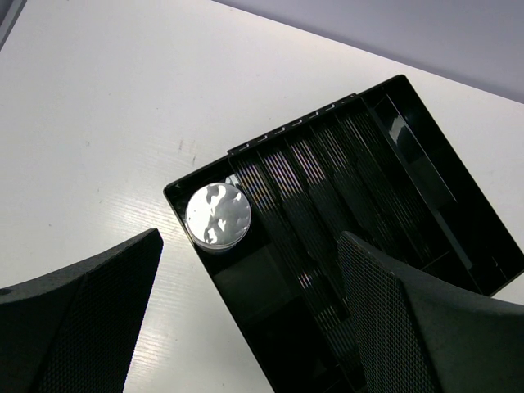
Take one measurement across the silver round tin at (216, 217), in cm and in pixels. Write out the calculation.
Physical span: about 5.6 cm
Edges: (186, 217), (250, 217)
Apparent span = 250 - 186 = 64 px
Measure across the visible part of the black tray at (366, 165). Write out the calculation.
Physical span: about 38.3 cm
Edges: (229, 308), (468, 173)
Apparent span = sqrt((468 - 229)^2 + (308 - 173)^2) = 274 px
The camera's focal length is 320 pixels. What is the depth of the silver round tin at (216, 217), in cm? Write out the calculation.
Distance = focal length * physical span / apparent span = 320 * 5.6 / 64 = 28.0 cm
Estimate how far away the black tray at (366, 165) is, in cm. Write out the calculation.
Distance = focal length * physical span / apparent span = 320 * 38.3 / 274 = 44.7 cm
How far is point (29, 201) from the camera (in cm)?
40.2
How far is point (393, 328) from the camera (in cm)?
8.8
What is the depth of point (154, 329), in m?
0.39
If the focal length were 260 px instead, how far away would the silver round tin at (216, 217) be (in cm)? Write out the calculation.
Distance = focal length * physical span / apparent span = 260 * 5.6 / 64 = 22.8 cm
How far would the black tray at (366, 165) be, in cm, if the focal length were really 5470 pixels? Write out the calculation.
Distance = focal length * physical span / apparent span = 5470 * 38.3 / 274 = 764.6 cm
